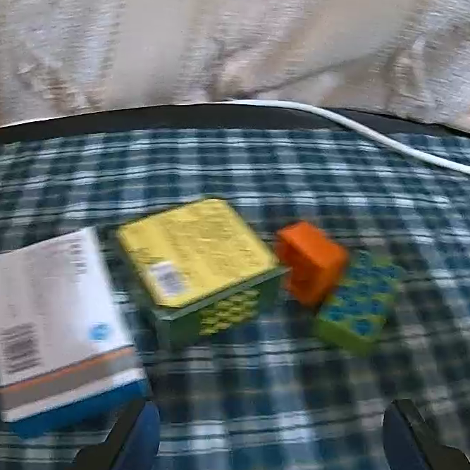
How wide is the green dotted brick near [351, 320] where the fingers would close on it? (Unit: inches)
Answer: Something like 1.2 in.
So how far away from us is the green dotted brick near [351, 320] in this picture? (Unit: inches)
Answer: I'd estimate 8.4 in.
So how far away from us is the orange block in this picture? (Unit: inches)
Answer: Around 8.4 in.
